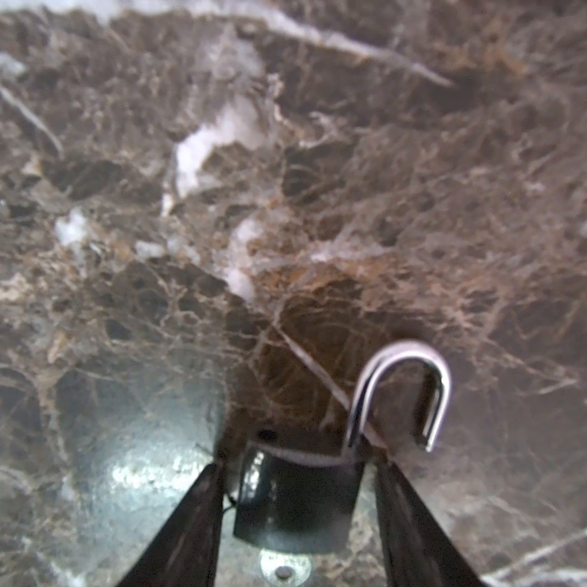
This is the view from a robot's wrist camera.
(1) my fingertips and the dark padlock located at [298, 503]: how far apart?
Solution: 1.1 centimeters
